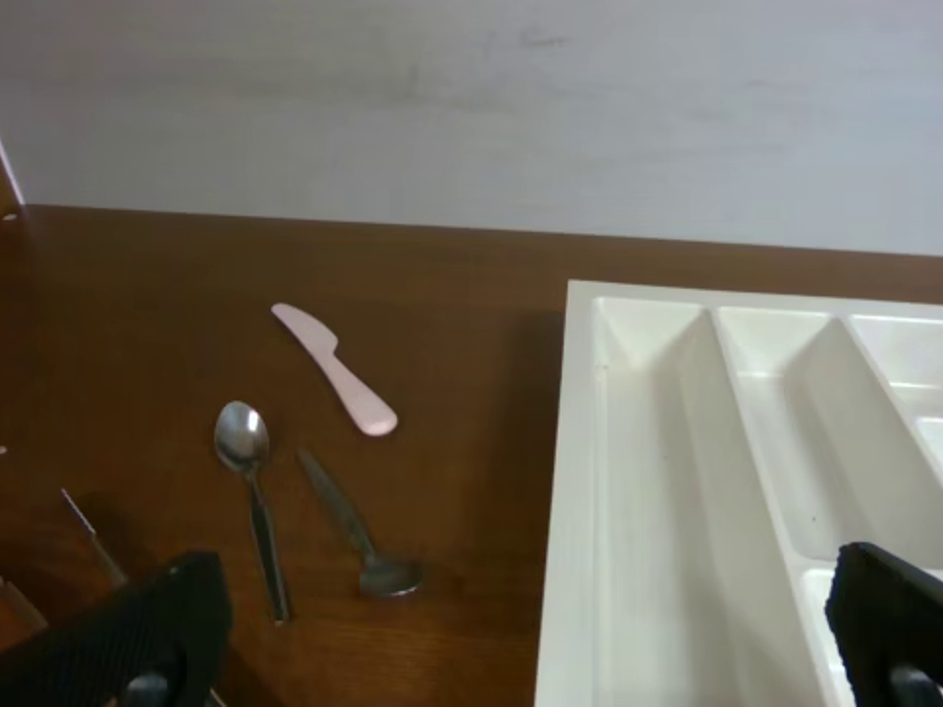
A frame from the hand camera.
- the silver utensil at pixel [6, 588] vertical alignment error from the tool axis, hand camera (cm; positive means down): +14.0
- end effector lateral offset to the metal spoon at pixel [242, 440] (cm; count right as positive): -16.0
- the metal spoon at pixel [242, 440] distance along gripper axis (cm): 22.0
- lateral gap from the jaws to the knife at pixel [372, 415] (cm; use signs: + is right): -9.8
- the silver utensil at pixel [6, 588] L-R distance from jaws (cm; positive means right): -23.0
- forward gripper travel left to the knife at pixel [372, 415] (cm): 25.6
- the metal utensil handle at pixel [332, 497] left/right from fingers (cm; use signs: + is right): -10.4
